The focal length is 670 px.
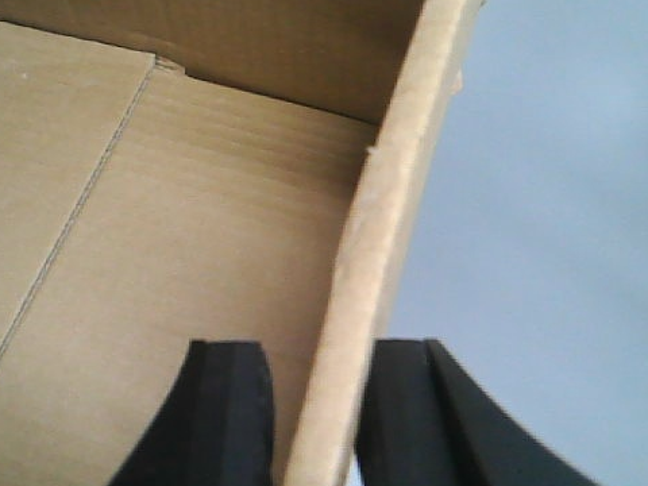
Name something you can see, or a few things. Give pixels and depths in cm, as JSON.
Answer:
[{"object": "carton", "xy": [119, 227], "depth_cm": 30.9}]

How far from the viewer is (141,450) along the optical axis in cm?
8.4

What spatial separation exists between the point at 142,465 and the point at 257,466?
0.54 inches

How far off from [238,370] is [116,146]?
0.254 m

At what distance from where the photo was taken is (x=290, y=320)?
0.305 metres

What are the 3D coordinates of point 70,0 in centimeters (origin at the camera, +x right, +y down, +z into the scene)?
(-12.7, -12.2, 32.7)

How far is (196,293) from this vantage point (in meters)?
0.297

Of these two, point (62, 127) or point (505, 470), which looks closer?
point (505, 470)

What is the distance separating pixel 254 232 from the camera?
1.010ft

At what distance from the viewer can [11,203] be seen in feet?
1.019

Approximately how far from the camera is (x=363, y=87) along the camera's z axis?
316mm

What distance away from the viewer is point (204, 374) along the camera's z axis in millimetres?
98

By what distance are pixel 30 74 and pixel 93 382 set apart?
6.61 inches

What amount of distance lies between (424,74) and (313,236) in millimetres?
205

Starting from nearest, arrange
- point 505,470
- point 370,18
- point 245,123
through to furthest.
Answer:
point 505,470, point 370,18, point 245,123

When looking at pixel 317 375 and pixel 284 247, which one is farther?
pixel 284 247

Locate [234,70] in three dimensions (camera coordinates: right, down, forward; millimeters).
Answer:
(-46, -89, 337)

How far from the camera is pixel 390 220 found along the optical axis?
0.106m
